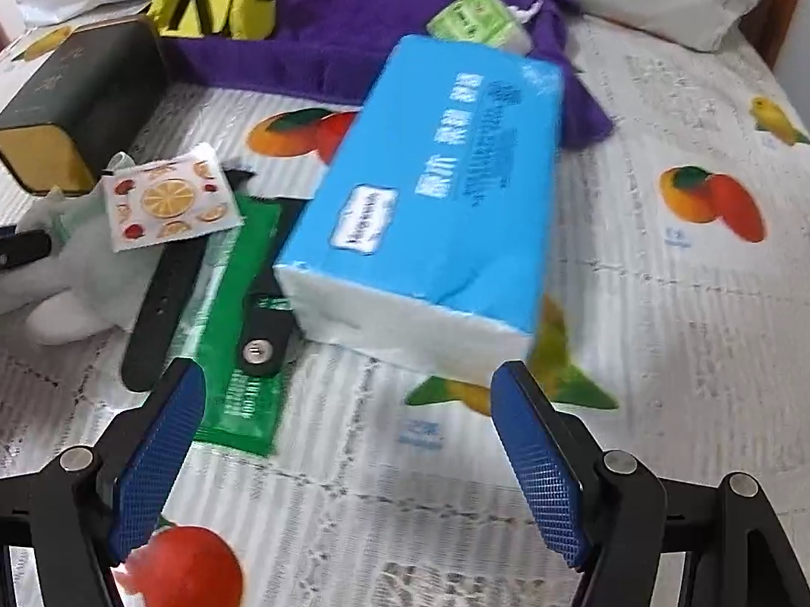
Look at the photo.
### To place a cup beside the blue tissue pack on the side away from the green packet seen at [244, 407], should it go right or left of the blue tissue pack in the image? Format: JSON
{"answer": "right"}

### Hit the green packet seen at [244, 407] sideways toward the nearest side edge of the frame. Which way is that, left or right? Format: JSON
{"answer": "left"}

